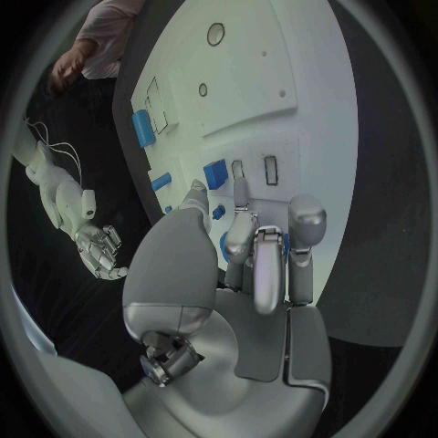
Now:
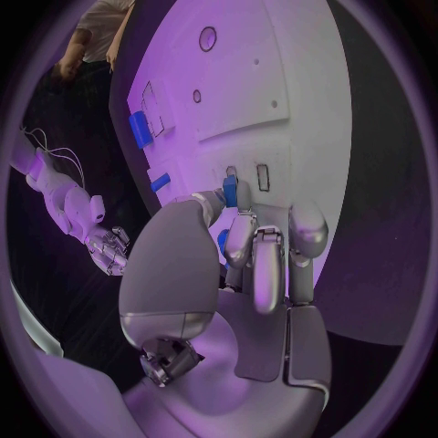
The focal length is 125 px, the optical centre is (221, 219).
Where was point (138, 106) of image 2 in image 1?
[141, 104]
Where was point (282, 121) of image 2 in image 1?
[290, 111]
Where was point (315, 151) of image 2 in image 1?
[323, 140]
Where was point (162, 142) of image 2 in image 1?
[165, 141]
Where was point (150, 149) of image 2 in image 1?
[151, 148]
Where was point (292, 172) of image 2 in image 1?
[301, 164]
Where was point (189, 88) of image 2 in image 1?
[195, 82]
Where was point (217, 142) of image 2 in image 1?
[222, 137]
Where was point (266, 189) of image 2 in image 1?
[274, 182]
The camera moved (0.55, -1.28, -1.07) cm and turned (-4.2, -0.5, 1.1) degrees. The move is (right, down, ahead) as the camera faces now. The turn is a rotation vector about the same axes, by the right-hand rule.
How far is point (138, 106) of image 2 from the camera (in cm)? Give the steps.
Match in image 1: (141, 104)
Lens distortion: too large to triangulate
Estimated depth ≈ 19.5 cm
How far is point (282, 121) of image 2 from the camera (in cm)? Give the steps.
Match in image 1: (290, 111)
Lens distortion: too large to triangulate
Estimated depth ≈ 8.2 cm
